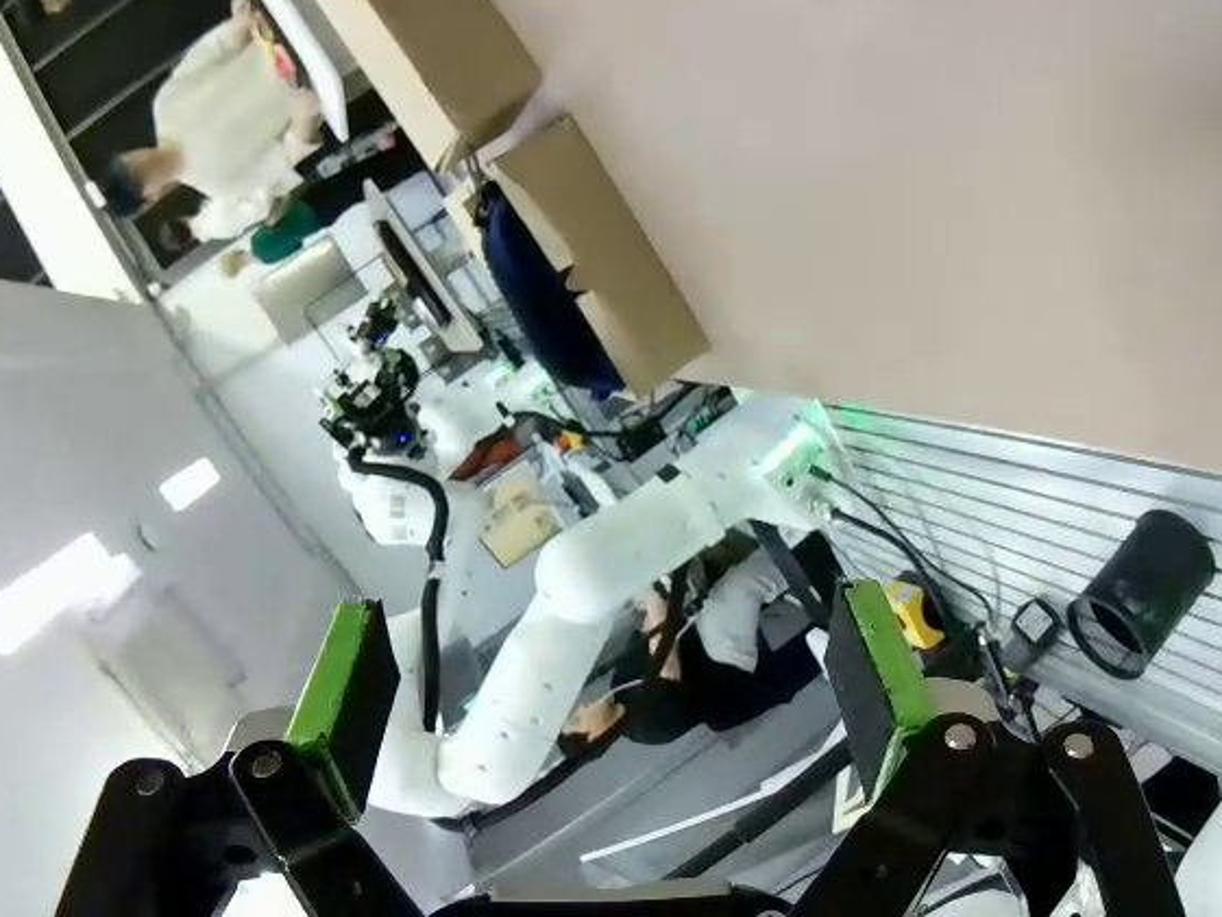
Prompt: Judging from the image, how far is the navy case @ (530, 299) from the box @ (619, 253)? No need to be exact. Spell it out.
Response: nine centimetres

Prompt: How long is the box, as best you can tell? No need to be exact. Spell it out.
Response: twenty-three centimetres

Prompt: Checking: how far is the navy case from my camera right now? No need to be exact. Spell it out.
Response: sixty-nine centimetres

